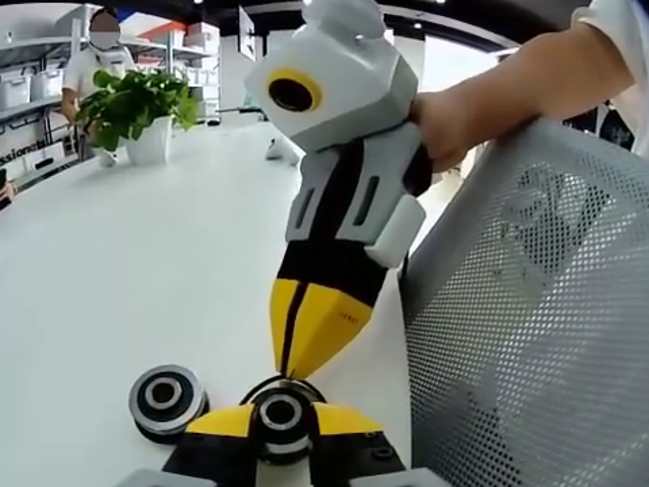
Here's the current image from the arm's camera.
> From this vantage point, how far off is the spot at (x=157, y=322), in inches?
7.0 inches
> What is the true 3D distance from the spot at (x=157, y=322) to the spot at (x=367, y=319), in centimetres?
15.2 centimetres
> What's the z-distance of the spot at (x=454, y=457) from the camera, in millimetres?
113 millimetres
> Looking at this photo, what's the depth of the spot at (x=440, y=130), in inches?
6.3 inches
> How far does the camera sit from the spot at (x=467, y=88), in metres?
0.172 metres
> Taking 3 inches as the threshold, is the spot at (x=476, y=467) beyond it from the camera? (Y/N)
Y
